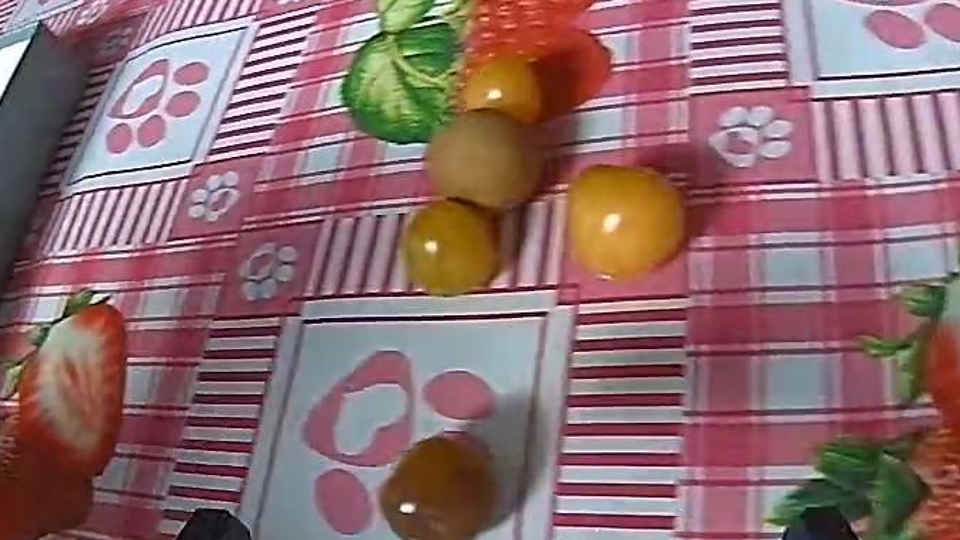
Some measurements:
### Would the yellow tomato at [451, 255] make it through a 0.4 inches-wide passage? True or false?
false

